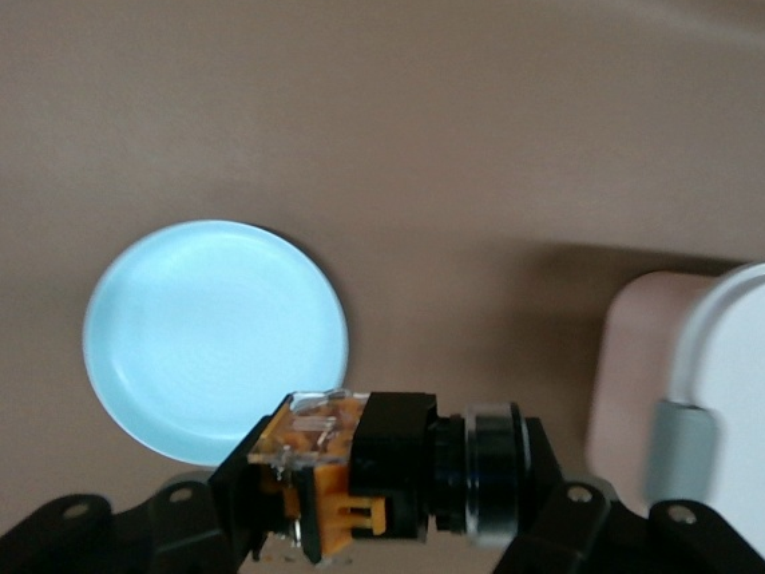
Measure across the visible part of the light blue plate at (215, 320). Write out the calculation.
Real span ≈ 18.4 cm
Edges: (102, 401), (314, 266)
Span in pixels = √((314 - 102)² + (401 - 266)²) = 251 px
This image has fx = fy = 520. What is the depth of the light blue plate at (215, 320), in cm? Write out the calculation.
Distance from the camera = focal length × real span / span in pixels = 520 × 18.4 / 251 = 38.1 cm
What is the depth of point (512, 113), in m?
0.415
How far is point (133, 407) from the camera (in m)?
0.387
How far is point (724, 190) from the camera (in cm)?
44.8
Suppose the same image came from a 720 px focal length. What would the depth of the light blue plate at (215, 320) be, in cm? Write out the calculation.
Distance from the camera = focal length × real span / span in pixels = 720 × 18.4 / 251 = 52.8 cm
